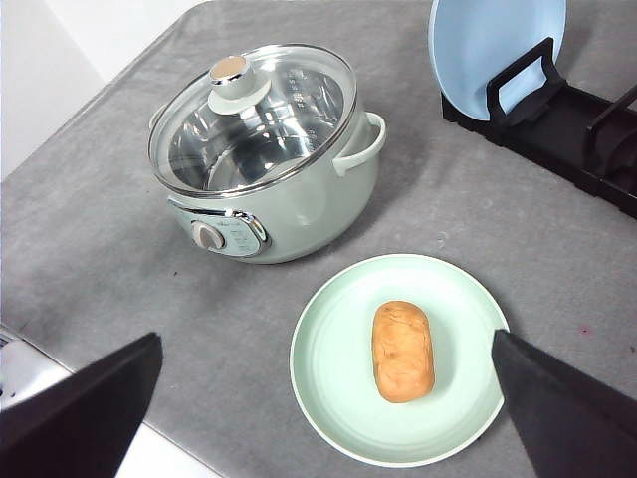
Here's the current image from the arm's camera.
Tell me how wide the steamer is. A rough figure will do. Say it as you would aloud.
Twenty-two centimetres.
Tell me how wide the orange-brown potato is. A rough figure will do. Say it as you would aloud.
Five centimetres.
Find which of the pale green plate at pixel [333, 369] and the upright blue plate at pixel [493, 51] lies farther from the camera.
The upright blue plate.
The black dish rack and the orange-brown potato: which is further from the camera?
The black dish rack.
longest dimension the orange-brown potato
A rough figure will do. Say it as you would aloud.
Nine centimetres.
